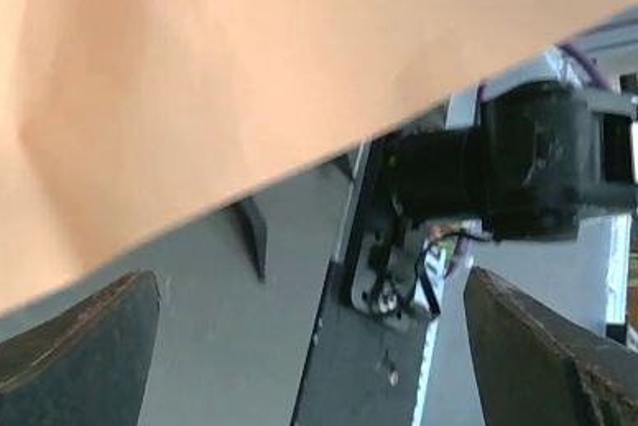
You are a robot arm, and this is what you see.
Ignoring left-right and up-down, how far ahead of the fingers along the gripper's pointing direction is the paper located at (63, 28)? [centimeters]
Something like 13.8 cm.
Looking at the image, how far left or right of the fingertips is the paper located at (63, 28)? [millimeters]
It's 100 mm left.
